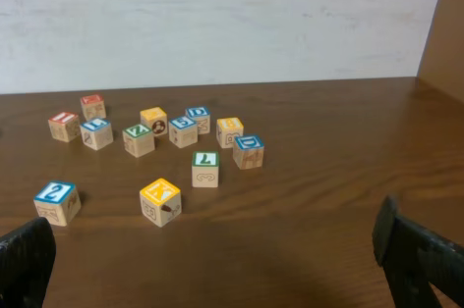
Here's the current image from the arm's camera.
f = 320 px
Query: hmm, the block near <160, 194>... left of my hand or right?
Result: left
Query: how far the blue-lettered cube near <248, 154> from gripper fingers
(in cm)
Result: 29.7 cm
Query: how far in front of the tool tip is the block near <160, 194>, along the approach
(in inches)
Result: 7.4 in
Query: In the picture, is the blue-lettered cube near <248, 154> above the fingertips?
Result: yes
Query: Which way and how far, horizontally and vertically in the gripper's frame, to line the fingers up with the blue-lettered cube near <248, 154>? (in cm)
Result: 4.3 cm to the right, then 11.7 cm down
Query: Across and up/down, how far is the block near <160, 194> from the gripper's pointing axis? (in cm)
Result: 5.1 cm to the left, then 11.7 cm down
